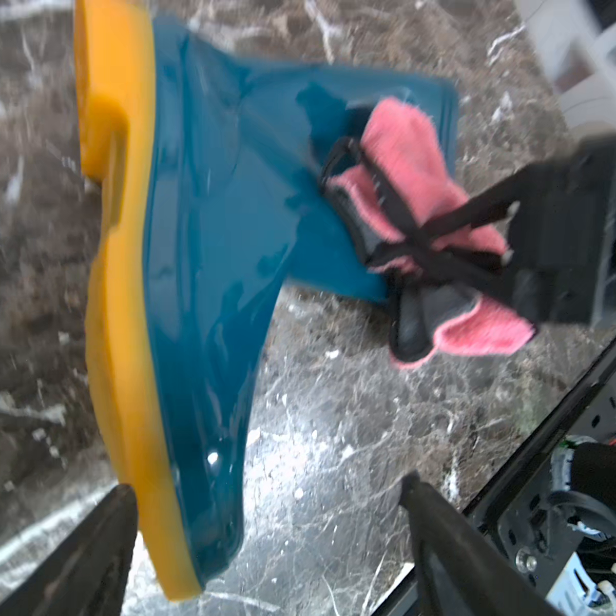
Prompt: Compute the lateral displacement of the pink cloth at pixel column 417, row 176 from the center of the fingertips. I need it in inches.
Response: Right: 3.4 inches

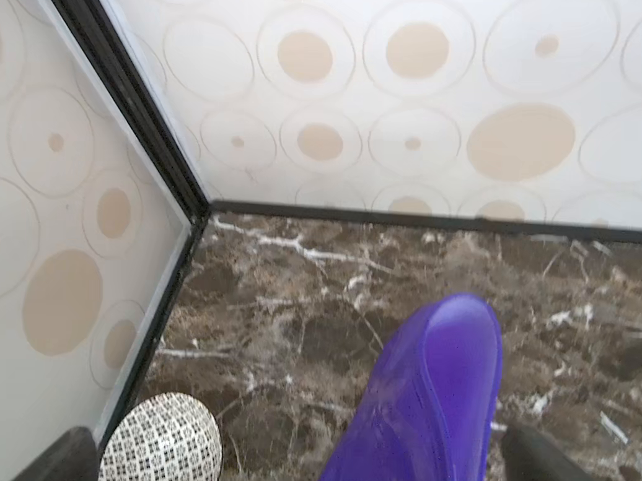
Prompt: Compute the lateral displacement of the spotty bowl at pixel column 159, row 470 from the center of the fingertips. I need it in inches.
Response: Left: 4.8 inches

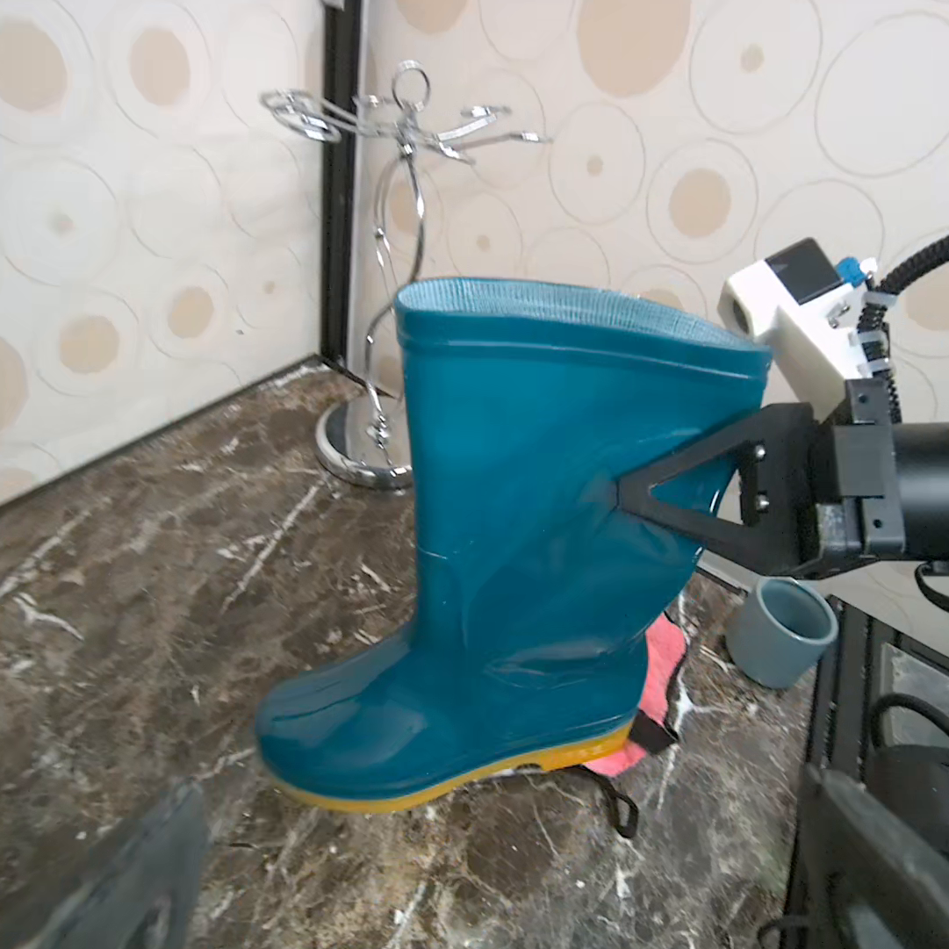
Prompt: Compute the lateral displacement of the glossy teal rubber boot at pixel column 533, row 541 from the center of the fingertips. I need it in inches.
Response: Right: 0.6 inches

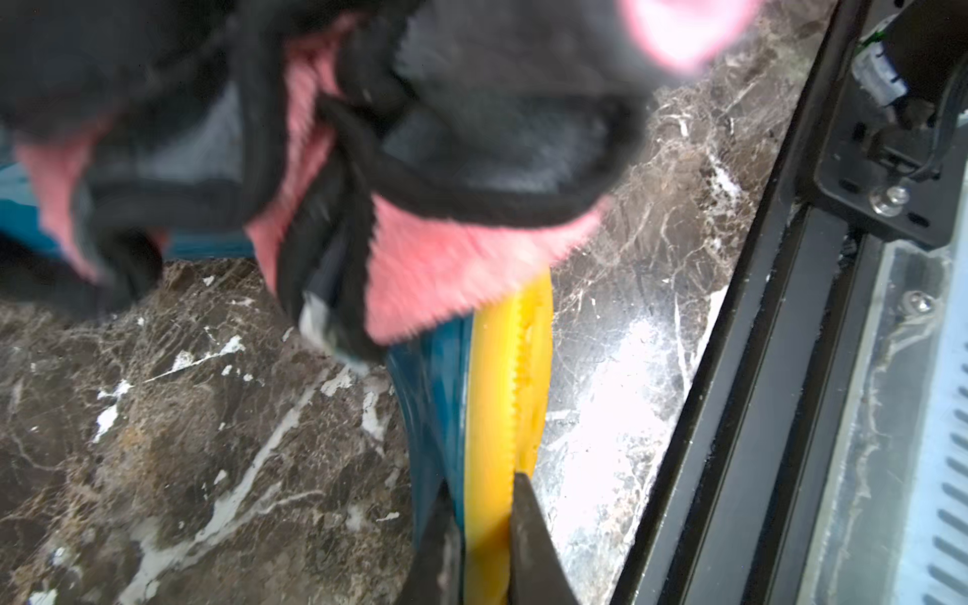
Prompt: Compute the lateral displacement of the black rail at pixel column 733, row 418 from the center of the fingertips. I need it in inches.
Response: Right: 4.5 inches

